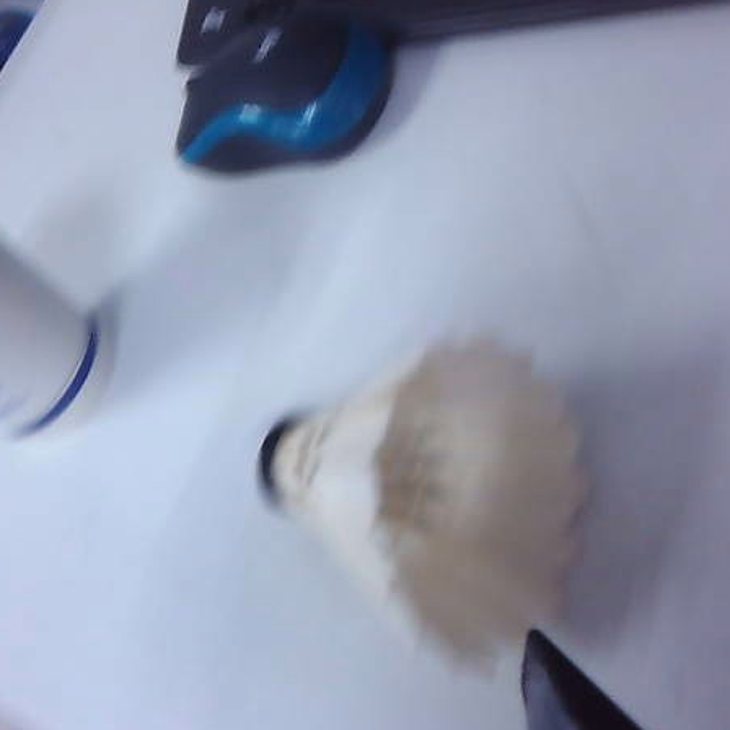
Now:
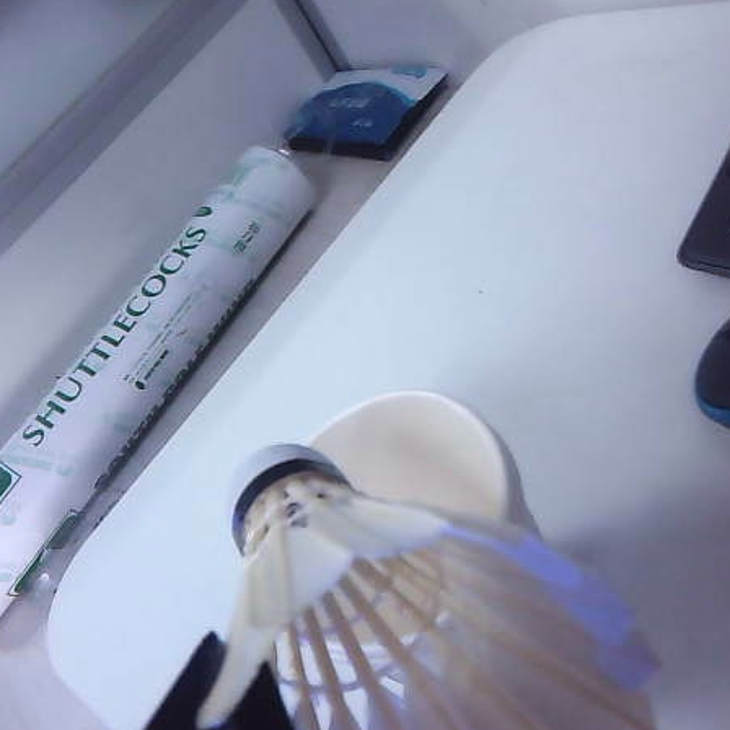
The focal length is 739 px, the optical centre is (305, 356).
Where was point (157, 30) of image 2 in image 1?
out of view
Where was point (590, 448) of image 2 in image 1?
[126, 225]
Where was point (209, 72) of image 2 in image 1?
out of view
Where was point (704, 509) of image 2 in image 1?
[192, 235]
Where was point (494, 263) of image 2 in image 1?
[72, 116]
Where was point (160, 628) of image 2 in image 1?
out of view
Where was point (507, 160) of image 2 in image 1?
[84, 34]
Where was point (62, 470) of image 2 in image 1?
out of view
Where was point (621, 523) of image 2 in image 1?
[142, 268]
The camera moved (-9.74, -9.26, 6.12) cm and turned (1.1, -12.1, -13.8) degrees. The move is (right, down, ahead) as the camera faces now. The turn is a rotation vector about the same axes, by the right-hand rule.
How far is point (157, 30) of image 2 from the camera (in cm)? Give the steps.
Match in image 1: out of view, so can't triangulate
Depth ≈ 57.8 cm
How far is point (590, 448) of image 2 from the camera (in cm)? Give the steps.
Match in image 1: (126, 225)
Lens distortion: small
Corrected for the turn = (126, 225) rotated by (-1.1, 12.1, 13.8) degrees = (318, 223)
Disparity in x = 318 − 590 = -272 px
Pixels from centre = 318 − 305 = 13 px
Depth = (focal length × move right − pixels from centre × move ahead) ÷ disparity = (739 × (-9.74) − 13 × 6.12) ÷ (-272) = (-7197.86 − 79.56) ÷ (-272) = -7277.42 ÷ (-272) = 26.8 cm
